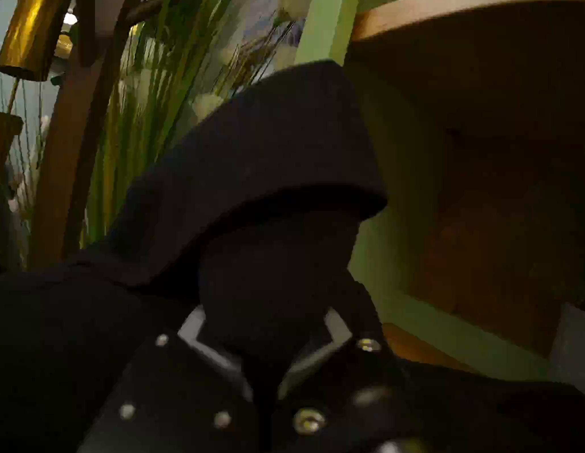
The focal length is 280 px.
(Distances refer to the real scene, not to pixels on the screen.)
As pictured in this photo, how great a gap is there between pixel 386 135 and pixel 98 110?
1.352ft

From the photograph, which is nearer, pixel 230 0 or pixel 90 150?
pixel 90 150

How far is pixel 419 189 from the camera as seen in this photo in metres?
0.39

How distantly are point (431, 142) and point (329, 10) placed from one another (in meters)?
0.24

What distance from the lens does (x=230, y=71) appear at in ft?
3.47

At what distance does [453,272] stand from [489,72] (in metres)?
0.27

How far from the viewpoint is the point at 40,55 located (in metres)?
0.76

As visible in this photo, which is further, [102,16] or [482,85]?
[102,16]

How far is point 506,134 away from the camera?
13.67 inches

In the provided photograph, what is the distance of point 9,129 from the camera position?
77.8 centimetres

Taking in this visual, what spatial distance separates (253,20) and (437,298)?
44.10 inches

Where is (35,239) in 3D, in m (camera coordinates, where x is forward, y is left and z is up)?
(0.354, 0.393, -0.024)

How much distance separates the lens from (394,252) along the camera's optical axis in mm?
388

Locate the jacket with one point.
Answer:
(243,167)

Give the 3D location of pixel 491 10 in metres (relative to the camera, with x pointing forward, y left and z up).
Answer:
(0.139, -0.127, 0.131)

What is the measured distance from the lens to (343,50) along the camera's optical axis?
220mm

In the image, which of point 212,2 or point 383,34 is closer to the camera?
point 383,34

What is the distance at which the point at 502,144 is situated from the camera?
1.179 feet
